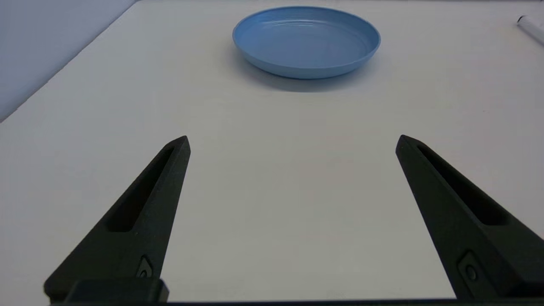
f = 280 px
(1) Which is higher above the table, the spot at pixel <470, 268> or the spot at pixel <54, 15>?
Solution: spot at pixel <470, 268>
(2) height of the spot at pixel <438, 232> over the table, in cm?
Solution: 10.0
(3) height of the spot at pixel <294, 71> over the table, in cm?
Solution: 2.4
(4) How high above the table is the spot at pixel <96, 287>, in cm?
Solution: 12.2
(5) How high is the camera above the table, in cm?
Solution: 18.1
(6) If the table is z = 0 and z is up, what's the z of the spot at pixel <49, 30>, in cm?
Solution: 4.1
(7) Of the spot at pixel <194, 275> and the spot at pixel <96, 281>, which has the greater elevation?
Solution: spot at pixel <96, 281>
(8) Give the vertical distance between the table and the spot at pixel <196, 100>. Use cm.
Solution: 0.0
